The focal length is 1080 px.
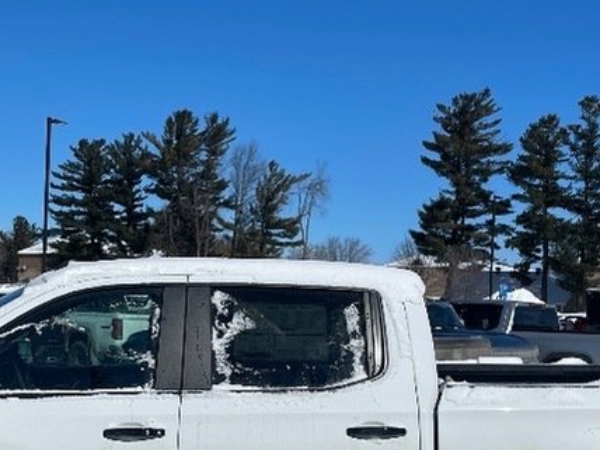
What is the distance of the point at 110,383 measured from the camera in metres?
4.37

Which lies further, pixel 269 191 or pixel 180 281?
pixel 269 191

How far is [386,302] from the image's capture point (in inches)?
185

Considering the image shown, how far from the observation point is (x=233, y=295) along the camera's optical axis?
4589 mm

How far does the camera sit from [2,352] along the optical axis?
434cm

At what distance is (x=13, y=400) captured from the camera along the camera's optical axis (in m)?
4.24

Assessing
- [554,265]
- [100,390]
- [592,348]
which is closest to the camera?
[100,390]

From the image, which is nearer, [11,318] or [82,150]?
[11,318]

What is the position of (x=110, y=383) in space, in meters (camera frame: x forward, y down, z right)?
(4.37, 0.65, -0.78)

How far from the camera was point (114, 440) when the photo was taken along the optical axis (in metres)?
4.22

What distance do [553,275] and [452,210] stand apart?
8650mm

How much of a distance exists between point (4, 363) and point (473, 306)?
72.3 feet

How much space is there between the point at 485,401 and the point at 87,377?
5.45 ft

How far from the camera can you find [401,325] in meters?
4.66

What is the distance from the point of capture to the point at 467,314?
83.7 feet

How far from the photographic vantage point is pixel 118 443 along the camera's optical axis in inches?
166

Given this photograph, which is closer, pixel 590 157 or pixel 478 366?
pixel 478 366

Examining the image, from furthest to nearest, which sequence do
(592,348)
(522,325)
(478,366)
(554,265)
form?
(554,265)
(522,325)
(592,348)
(478,366)

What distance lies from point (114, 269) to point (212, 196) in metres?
52.0

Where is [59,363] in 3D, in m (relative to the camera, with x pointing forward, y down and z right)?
(4.38, 0.57, -0.99)

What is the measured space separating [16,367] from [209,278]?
0.89 meters

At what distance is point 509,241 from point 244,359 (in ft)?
173

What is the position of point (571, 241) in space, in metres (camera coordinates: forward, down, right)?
(54.85, 0.91, 13.31)
